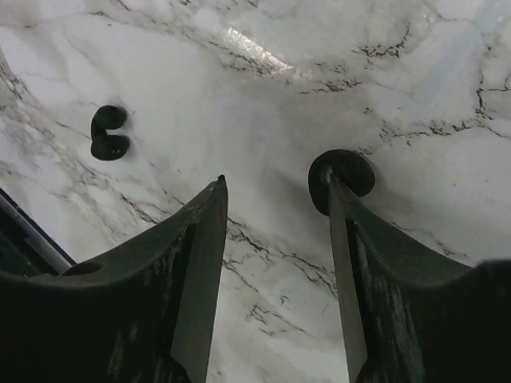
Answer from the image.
[request] Tell me how much farther the gripper must advance to line up with the small black earbud at (109, 147). Tell me briefly.
[reply] Still 4.3 centimeters.
[request] Operator question: is the small black earbud at (109, 147) on the right of the gripper? Write 1 for yes and 0 for no.
[reply] 0
